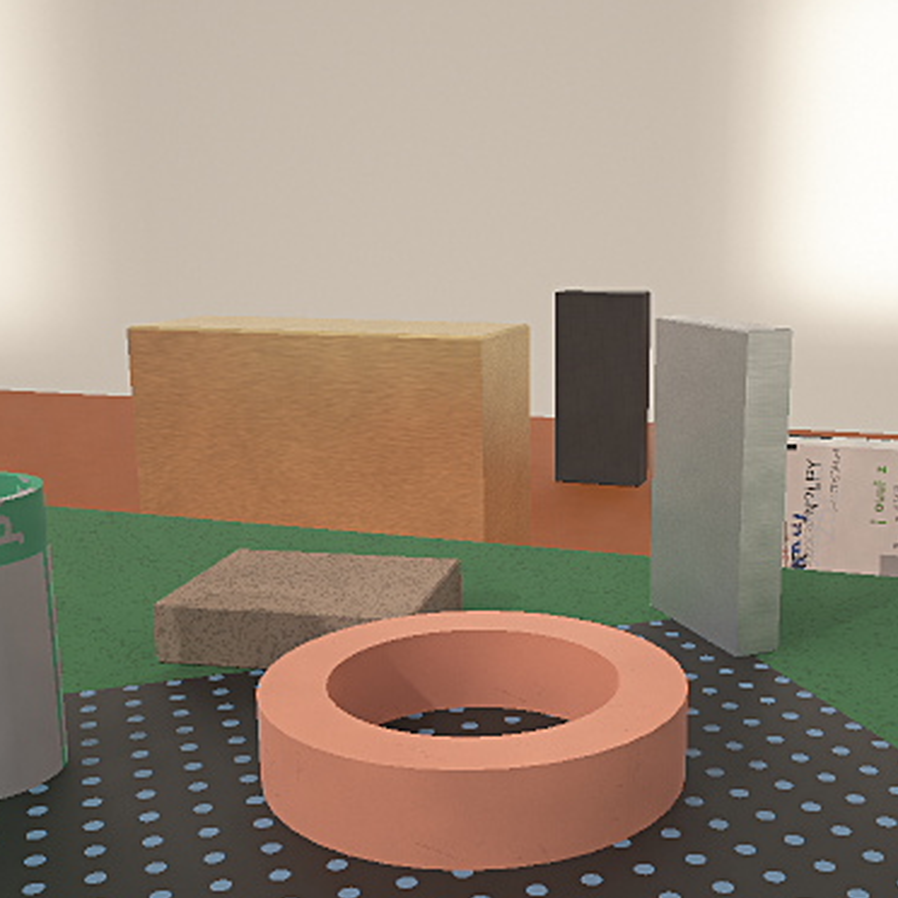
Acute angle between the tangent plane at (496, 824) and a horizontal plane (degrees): 90
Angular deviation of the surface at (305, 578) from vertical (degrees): 90
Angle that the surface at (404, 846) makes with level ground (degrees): 90
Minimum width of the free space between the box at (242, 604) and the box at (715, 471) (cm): 6.9
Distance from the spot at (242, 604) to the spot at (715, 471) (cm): 15.8
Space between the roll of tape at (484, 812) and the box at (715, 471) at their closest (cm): 5.7
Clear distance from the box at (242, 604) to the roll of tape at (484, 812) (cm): 0.8
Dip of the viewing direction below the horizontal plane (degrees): 11
